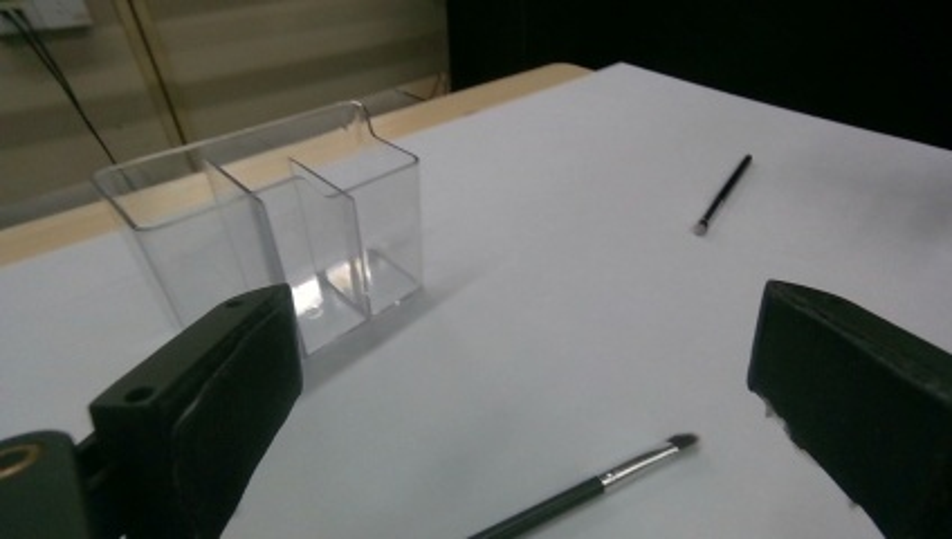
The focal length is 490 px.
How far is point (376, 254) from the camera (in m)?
0.252
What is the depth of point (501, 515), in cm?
19.3
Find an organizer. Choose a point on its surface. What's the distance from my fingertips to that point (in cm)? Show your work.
Where the fingertips would meet: pixel (521, 297), depth ≈ 11.2 cm
Organizer: pixel (279, 203), depth ≈ 19.6 cm
Ahead = object depth - fingertip depth = 19.6 - 11.2 = 8.4 cm
Right of the fingertips ≈ -9.0 cm
Down from the fingertips ≈ -3.3 cm
Total distance = sqrt(ahead^2 + right^2 + down^2) = sqrt(8.4^2 + (-9.0)^2 + (-3.3)^2) = 12.7 cm
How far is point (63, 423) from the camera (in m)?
0.219
